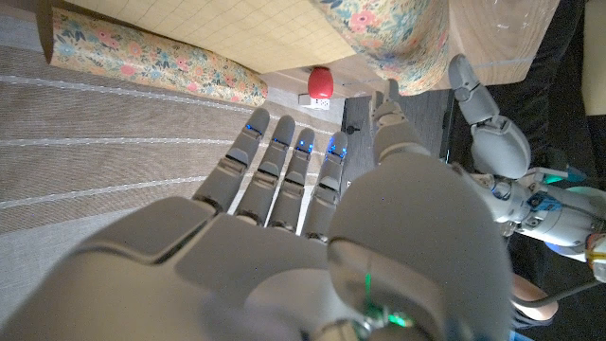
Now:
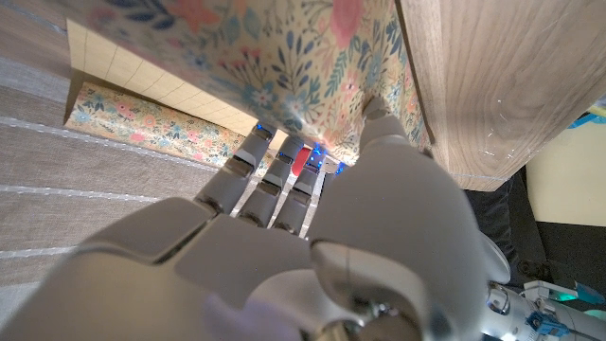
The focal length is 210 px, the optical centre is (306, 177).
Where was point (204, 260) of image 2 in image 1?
on the gripper
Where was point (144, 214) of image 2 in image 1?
on the gripper
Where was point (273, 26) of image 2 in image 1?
out of view
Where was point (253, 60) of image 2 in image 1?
out of view
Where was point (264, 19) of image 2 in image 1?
out of view
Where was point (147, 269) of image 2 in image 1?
on the gripper
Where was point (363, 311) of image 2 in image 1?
moved
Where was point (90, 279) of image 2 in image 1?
on the gripper
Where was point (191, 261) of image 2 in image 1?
on the gripper
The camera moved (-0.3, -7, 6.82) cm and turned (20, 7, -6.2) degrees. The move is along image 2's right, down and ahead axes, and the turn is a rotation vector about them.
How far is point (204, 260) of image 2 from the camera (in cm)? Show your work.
Same point in image 1: it moves with the camera, so can't triangulate
Depth by eye ≈ 6.0 cm
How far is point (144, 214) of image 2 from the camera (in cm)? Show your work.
Same point in image 1: it moves with the camera, so can't triangulate
Depth by eye ≈ 6.5 cm
